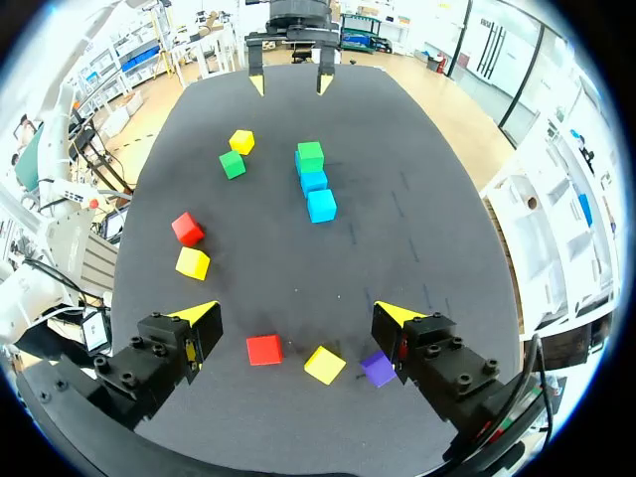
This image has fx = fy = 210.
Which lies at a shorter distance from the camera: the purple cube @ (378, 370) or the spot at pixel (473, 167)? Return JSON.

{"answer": "purple cube @ (378, 370)"}

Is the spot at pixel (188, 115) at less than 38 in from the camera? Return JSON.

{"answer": true}

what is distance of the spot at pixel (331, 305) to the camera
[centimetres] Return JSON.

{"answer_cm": 23.0}

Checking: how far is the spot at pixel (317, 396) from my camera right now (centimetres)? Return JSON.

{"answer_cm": 18.2}

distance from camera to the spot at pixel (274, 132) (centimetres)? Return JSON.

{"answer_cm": 36.2}

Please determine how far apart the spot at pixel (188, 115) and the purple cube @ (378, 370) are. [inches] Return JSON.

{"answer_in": 24.3}

